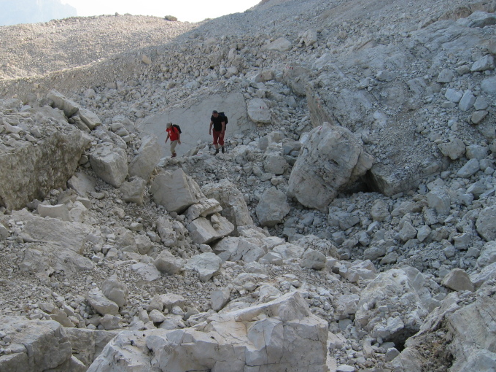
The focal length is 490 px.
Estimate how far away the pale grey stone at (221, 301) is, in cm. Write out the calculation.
Endpoints: (219, 288), (219, 310)
Real size ≈ 23.9 cm
Size in the image = 310 − 288 = 22 px
Distance = focal length × real size / size in the image = 490 × 23.9 / 22 = 532.3 cm
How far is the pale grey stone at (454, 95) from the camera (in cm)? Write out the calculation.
Endpoints: (445, 92), (460, 99)
Real size ≈ 32.5 cm
Size in the image = √((460 − 445)² + (99 − 92)²) = 17 px
Distance = focal length × real size / size in the image = 490 × 32.5 / 17 = 936.8 cm
